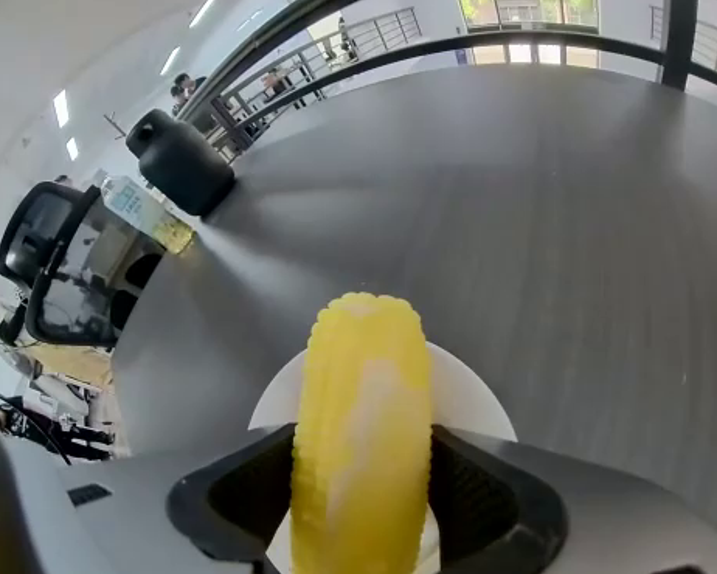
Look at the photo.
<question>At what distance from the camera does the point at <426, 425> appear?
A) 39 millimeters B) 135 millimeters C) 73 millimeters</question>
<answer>C)</answer>
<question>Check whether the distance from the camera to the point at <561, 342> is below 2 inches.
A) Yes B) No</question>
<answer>B)</answer>
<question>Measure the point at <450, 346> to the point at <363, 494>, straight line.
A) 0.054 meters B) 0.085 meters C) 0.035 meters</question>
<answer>B)</answer>
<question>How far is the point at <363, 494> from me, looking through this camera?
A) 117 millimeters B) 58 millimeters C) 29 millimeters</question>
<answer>B)</answer>
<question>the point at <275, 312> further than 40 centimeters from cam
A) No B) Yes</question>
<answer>A)</answer>
